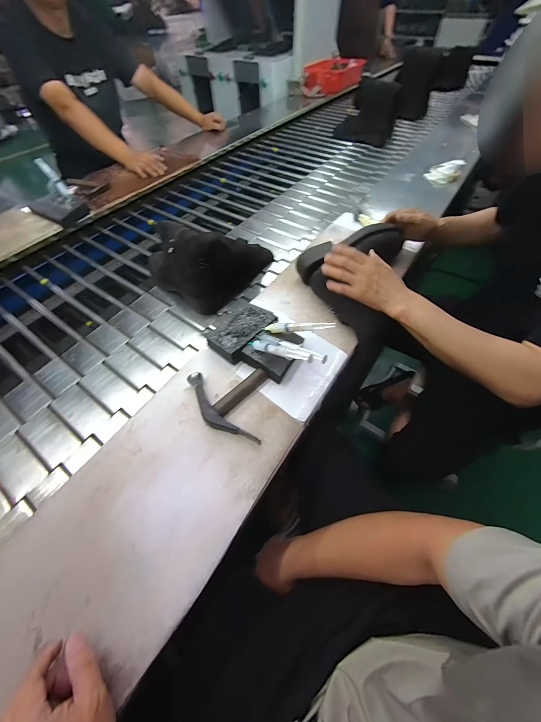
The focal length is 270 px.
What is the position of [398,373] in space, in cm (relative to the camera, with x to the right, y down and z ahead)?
(60.6, 6.1, 127.2)

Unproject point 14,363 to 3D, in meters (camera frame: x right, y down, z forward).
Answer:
(-0.566, 0.005, 0.592)

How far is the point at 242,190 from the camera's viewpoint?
1.100 metres

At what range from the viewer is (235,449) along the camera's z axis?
16.90 inches

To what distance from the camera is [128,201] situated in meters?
0.992

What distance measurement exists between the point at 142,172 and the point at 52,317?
0.679m

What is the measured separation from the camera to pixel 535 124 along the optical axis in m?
0.476

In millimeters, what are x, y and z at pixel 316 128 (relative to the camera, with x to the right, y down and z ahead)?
(246, -1241, 1435)

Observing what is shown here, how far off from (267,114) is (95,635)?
2.154 m

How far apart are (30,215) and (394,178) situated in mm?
1276

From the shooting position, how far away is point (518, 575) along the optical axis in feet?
0.798

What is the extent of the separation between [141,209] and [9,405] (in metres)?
0.780

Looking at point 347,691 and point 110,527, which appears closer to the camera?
point 347,691

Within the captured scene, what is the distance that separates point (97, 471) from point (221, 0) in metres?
2.902

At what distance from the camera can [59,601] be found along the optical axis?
331 millimetres

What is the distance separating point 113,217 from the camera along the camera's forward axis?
3.072 ft

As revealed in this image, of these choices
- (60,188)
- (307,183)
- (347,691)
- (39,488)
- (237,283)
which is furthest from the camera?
(307,183)

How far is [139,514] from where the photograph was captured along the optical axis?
0.381 metres

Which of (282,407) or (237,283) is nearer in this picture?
(282,407)

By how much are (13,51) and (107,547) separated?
1.580 m

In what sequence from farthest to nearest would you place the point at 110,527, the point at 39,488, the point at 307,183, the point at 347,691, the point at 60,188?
the point at 307,183
the point at 60,188
the point at 39,488
the point at 110,527
the point at 347,691

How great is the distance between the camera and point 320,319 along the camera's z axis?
58.3 centimetres
